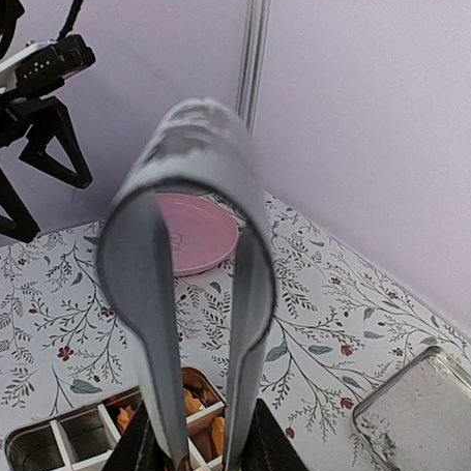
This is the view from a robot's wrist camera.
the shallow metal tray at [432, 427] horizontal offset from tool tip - right 25.4 centimeters
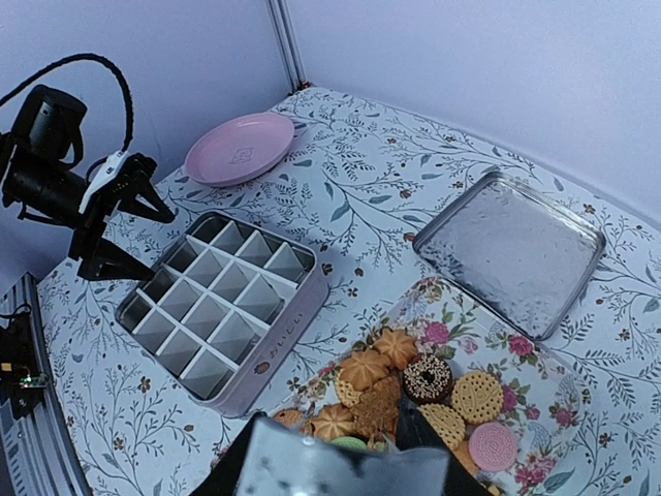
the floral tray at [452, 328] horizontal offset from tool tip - right 11.7 centimeters
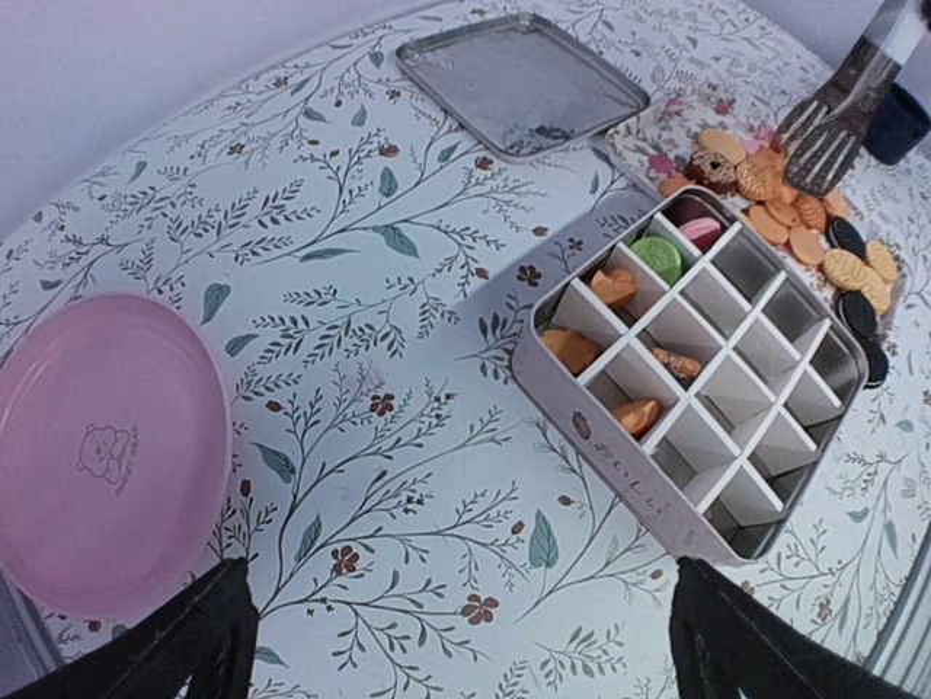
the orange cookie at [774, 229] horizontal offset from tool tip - right 26.4 centimeters
